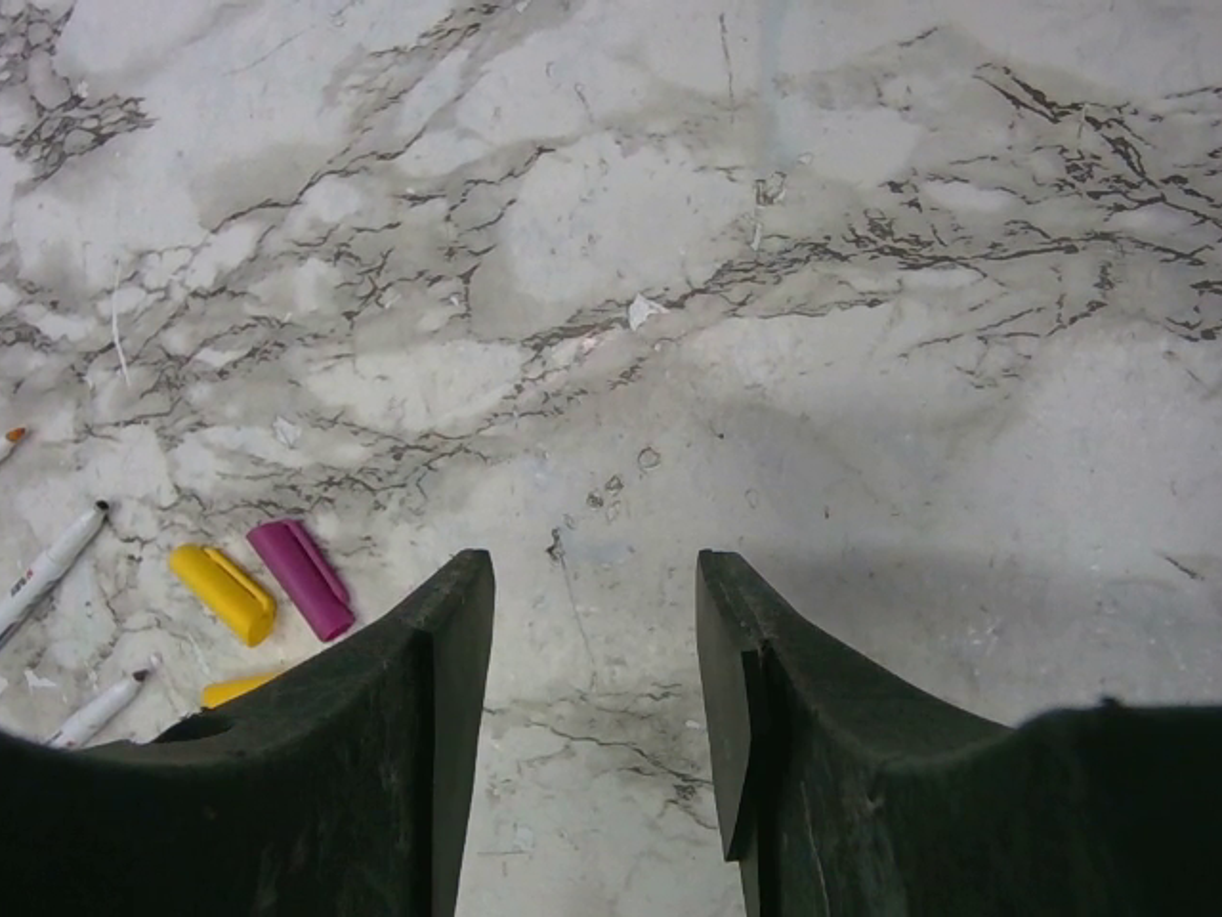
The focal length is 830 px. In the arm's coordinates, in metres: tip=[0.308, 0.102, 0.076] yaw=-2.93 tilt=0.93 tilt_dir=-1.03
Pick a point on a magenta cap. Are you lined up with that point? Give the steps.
Magenta cap: at (281, 543)
Going straight down, the gripper lands at: (704, 534)
Offset right in the image ≈ -0.130 m
Offset up in the image ≈ -0.006 m
Image right, in the arm's axes = (cos(yaw), sin(yaw)) = (cos(-2.93), sin(-2.93)) = (-0.978, -0.210)
Image up, in the arm's axes = (-sin(yaw), cos(yaw)) = (0.210, -0.978)
Move = offset right * image right + offset up * image up = -0.130 * (-0.978, -0.210) + (-0.006) * (0.210, -0.978) = (0.126, 0.033) m
Target = tip + move = (0.308, 0.102) + (0.126, 0.033) = (0.434, 0.135) m
Length of the move = sqrt(0.126^2 + 0.033^2) = 0.130 m
Lined up (within 0.02 m)? 0.130 >= 0.02, so no
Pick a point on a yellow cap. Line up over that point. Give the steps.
Yellow cap: at (220, 583)
Going straight down, the gripper lands at: (704, 534)
Offset right in the image ≈ -0.158 m
Offset up in the image ≈ -0.019 m
Image right, in the arm's axes = (cos(yaw), sin(yaw)) = (cos(-2.93), sin(-2.93)) = (-0.978, -0.210)
Image up, in the arm's axes = (-sin(yaw), cos(yaw)) = (0.210, -0.978)
Move = offset right * image right + offset up * image up = -0.158 * (-0.978, -0.210) + (-0.019) * (0.210, -0.978) = (0.151, 0.052) m
Target = tip + move = (0.308, 0.102) + (0.151, 0.052) = (0.459, 0.154) m
Length of the move = sqrt(0.151^2 + 0.052^2) = 0.160 m
Lined up already (within 0.02 m)? 0.160 >= 0.02, so no
